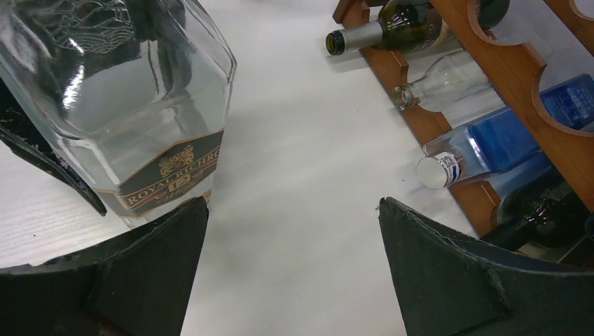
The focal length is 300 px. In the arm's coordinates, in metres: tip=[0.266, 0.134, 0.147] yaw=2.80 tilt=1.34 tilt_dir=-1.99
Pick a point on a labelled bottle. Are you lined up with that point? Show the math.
Labelled bottle: at (483, 148)
Spot straight below the gripper: (244, 250)
Gap right in the image: about 0.204 m
Gap up in the image: about 0.091 m
Image right, in the arm's axes = (cos(yaw), sin(yaw)) = (cos(2.80), sin(2.80)) = (-0.942, 0.335)
Image up, in the arm's axes = (-sin(yaw), cos(yaw)) = (-0.335, -0.942)
Move = gap right * image right + gap up * image up = 0.204 * (-0.942, 0.335) + 0.091 * (-0.335, -0.942) = (-0.223, -0.017) m
Target = tip + move = (0.266, 0.134) + (-0.223, -0.017) = (0.043, 0.117) m
Length of the move = sqrt((-0.223)^2 + (-0.017)^2) = 0.224 m
Lined up (within 0.02 m)? 0.224 >= 0.02, so no
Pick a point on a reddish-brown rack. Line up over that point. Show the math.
Reddish-brown rack: at (512, 64)
Spot straight below the gripper: (244, 250)
Gap right in the image: about 0.201 m
Gap up in the image: about 0.148 m
Image right, in the arm's axes = (cos(yaw), sin(yaw)) = (cos(2.80), sin(2.80)) = (-0.942, 0.335)
Image up, in the arm's axes = (-sin(yaw), cos(yaw)) = (-0.335, -0.942)
Move = gap right * image right + gap up * image up = 0.201 * (-0.942, 0.335) + 0.148 * (-0.335, -0.942) = (-0.239, -0.072) m
Target = tip + move = (0.266, 0.134) + (-0.239, -0.072) = (0.027, 0.062) m
Length of the move = sqrt((-0.239)^2 + (-0.072)^2) = 0.250 m
Lined up to begin with (within 0.02 m)? 0.250 >= 0.02, so no
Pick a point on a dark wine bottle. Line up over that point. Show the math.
Dark wine bottle: at (541, 213)
Spot straight below the gripper: (244, 250)
Gap right in the image: about 0.300 m
Gap up in the image: about 0.044 m
Image right, in the arm's axes = (cos(yaw), sin(yaw)) = (cos(2.80), sin(2.80)) = (-0.942, 0.335)
Image up, in the arm's axes = (-sin(yaw), cos(yaw)) = (-0.335, -0.942)
Move = gap right * image right + gap up * image up = 0.300 * (-0.942, 0.335) + 0.044 * (-0.335, -0.942) = (-0.297, 0.059) m
Target = tip + move = (0.266, 0.134) + (-0.297, 0.059) = (-0.031, 0.193) m
Length of the move = sqrt((-0.297)^2 + 0.059^2) = 0.303 m
Lined up to begin with (within 0.02 m)? 0.303 >= 0.02, so no
